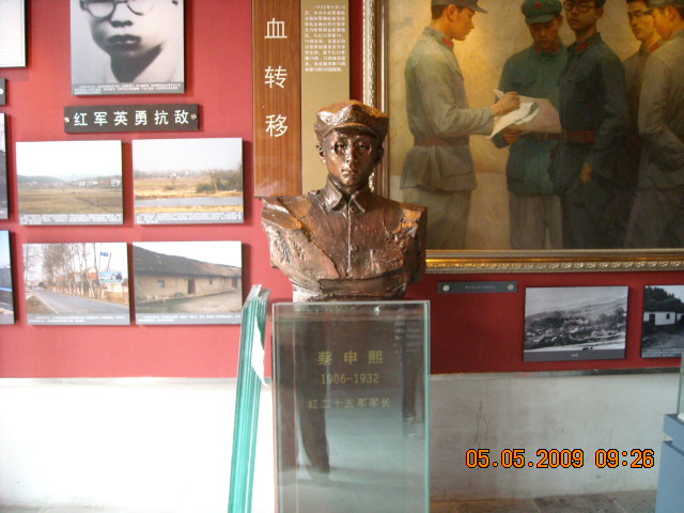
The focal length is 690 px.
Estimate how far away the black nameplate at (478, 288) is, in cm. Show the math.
Endpoints: (438, 287), (517, 287)
True span ≈ 37.6 cm
Span in pixels = 517 − 438 = 79 px
Depth = focal length × true span ÷ span in pixels = 690 × 37.6 ÷ 79 = 328.4 cm
